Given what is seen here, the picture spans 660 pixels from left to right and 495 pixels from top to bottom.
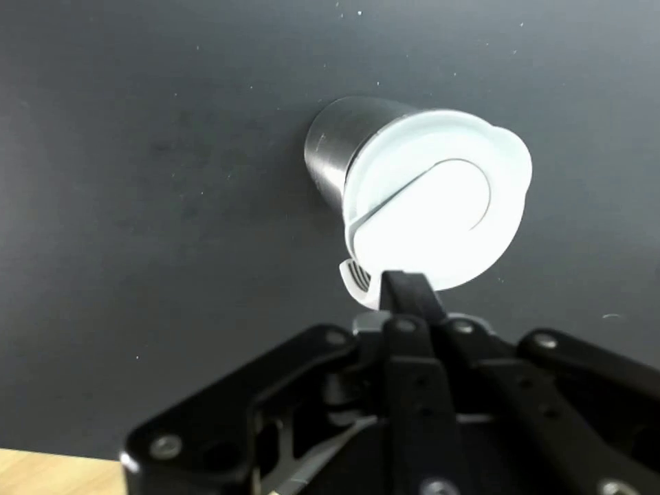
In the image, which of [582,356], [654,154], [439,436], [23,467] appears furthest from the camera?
[23,467]

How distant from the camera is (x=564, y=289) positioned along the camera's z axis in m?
0.54

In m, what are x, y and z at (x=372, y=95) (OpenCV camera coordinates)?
(0.038, -0.135, 0.452)

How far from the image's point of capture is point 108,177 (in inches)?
17.54

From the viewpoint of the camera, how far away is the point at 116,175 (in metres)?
0.45

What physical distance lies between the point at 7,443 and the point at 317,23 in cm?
51.8

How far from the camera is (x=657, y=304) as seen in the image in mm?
555

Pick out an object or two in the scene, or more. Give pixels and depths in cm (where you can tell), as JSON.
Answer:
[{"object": "pale curved handle", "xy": [357, 294]}, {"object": "tongue-shaped white panel", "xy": [427, 216], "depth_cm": 23.4}, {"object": "matte black tabletop", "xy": [148, 206], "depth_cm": 45.7}]

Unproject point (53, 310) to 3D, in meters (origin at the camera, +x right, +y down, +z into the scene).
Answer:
(-0.266, 0.060, 0.477)

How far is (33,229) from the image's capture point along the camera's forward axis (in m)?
0.45

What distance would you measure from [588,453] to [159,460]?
0.220ft

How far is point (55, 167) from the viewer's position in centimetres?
43.7

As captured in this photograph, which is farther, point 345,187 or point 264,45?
point 264,45

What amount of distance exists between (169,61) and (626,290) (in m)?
0.51

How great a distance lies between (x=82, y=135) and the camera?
432 mm

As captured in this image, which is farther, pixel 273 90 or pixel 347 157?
pixel 273 90

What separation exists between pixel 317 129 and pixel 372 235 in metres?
0.21

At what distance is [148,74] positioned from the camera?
0.42 metres
